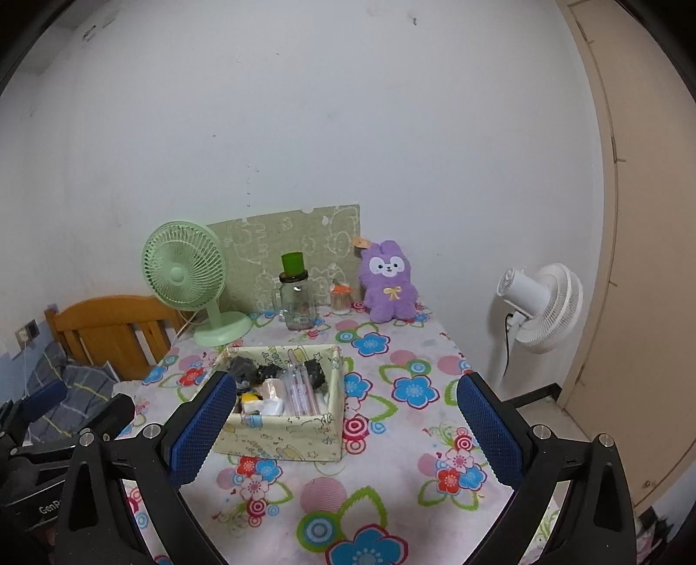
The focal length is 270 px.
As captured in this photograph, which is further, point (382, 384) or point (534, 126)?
point (534, 126)

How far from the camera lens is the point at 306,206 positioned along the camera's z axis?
687 millimetres

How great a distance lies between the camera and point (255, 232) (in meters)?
0.702

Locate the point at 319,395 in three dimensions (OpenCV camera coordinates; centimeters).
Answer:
(-3.9, 14.6, 38.1)

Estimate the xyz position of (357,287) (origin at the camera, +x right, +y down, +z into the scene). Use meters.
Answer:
(0.034, -0.030, 0.784)

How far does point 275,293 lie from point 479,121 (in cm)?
82.1

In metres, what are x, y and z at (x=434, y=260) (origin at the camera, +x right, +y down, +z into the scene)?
(0.267, -0.112, 0.769)

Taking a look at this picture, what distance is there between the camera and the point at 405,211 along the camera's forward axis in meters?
0.710

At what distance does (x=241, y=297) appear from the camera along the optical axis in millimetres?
768

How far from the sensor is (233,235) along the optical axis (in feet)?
2.292

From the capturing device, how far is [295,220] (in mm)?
700

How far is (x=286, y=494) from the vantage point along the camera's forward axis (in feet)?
0.858

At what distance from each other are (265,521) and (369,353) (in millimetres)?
381

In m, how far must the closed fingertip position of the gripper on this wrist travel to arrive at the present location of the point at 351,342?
0.463

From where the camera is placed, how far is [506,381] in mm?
1029

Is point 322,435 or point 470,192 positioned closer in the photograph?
point 322,435

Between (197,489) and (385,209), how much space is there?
0.745 meters

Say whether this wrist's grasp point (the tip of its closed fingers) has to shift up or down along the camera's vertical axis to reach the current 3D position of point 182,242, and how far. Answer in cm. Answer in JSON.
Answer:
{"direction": "up", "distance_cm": 15.2}

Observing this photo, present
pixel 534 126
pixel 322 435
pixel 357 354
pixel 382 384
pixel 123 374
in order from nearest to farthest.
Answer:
pixel 322 435 → pixel 382 384 → pixel 357 354 → pixel 534 126 → pixel 123 374

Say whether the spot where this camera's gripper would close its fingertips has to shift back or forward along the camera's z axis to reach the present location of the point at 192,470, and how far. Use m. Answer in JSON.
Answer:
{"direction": "back", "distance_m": 0.065}

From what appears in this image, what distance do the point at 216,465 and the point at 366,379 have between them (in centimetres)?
29.7

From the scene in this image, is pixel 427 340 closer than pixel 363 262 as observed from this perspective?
Yes

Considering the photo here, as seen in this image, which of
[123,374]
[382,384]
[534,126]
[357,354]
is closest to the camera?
[382,384]

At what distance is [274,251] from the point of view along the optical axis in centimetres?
72.6

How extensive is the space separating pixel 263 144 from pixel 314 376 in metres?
0.599

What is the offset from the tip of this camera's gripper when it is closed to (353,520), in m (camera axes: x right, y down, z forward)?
(0.008, 0.216, 0.097)

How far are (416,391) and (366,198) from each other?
50.8 centimetres
